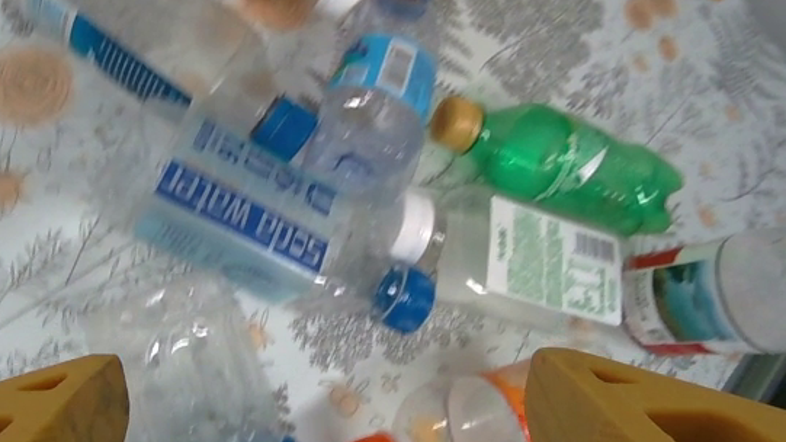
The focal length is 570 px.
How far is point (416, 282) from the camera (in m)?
0.28
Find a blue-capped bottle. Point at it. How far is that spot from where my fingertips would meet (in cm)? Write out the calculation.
Where the fingertips would meet: at (326, 380), depth: about 9.3 cm
Blue-capped bottle: at (365, 146), depth: about 26.3 cm
Ahead = object depth - fingertip depth = 26.3 - 9.3 = 17.0 cm
Right of the fingertips: about 2.1 cm
Down from the fingertips: about -4.5 cm
Straight-line distance = sqrt(ahead^2 + right^2 + down^2) = sqrt(17.0^2 + 2.1^2 + (-4.5)^2) = 17.7 cm
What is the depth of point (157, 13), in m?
0.26
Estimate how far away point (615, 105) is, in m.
0.43
